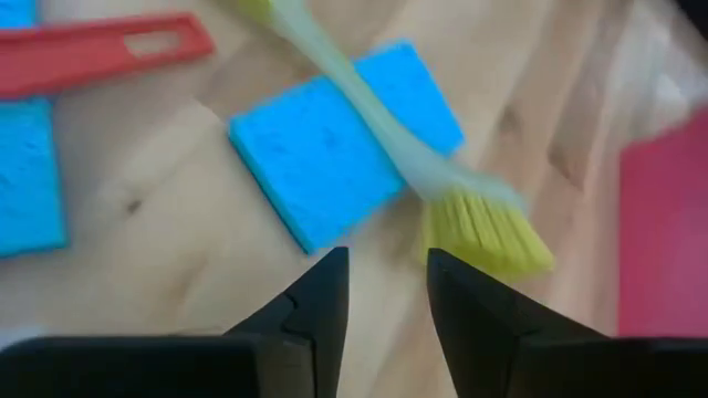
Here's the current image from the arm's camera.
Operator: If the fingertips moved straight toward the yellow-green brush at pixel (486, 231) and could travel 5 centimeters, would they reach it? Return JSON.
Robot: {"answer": false}
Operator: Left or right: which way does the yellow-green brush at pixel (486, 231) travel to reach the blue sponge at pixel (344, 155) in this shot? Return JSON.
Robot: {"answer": "left"}
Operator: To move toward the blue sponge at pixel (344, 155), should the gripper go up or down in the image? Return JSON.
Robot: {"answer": "up"}
